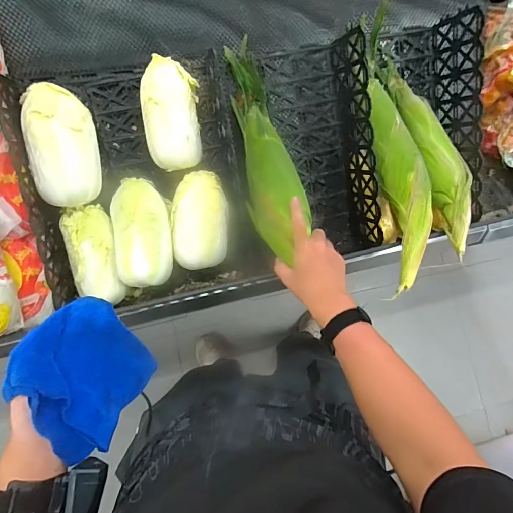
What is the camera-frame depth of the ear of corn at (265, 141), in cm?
61.3
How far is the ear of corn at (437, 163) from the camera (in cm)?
64.7
